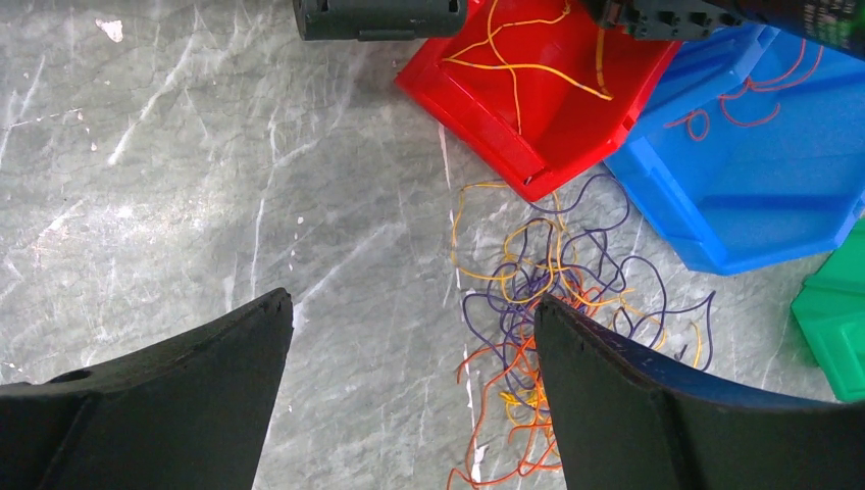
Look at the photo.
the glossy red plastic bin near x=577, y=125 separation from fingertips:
7.9 in
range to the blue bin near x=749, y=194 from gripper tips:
13.3 in
